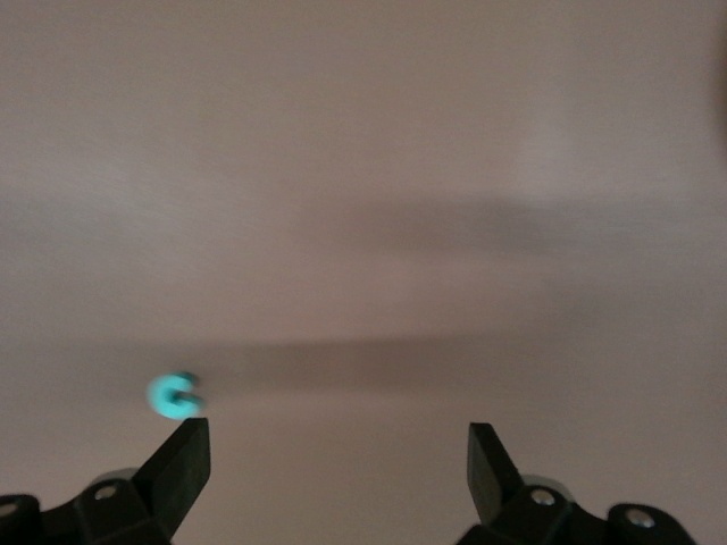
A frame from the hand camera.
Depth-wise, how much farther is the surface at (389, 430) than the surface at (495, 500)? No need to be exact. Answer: 0.15 metres
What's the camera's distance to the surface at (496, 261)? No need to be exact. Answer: 0.26 metres
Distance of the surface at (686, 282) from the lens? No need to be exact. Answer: 0.27 metres
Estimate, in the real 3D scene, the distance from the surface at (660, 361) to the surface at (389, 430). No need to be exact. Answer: 0.18 metres
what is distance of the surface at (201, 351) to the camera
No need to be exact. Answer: 0.25 metres
